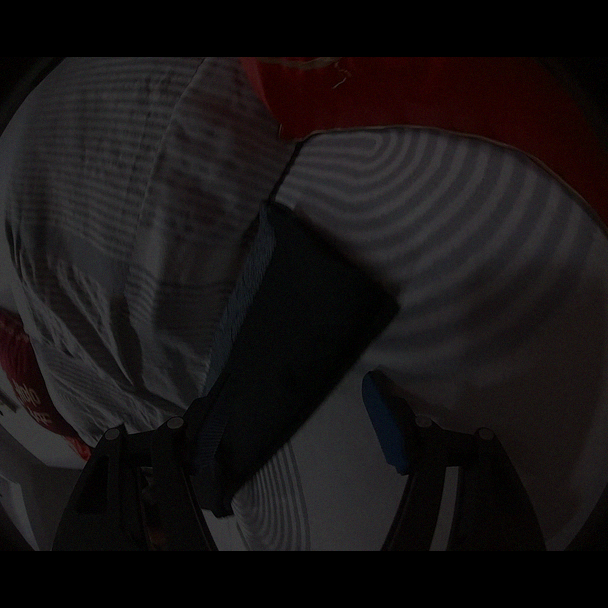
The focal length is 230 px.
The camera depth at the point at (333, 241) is 156 millimeters.
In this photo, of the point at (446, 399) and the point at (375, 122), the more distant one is the point at (375, 122).
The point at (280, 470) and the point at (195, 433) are 146 millimeters apart.
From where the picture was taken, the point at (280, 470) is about 176 millimeters away.
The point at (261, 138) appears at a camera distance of 206 millimeters.
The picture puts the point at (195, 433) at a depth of 69 millimeters.
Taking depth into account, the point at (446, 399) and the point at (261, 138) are 287 millimeters apart.
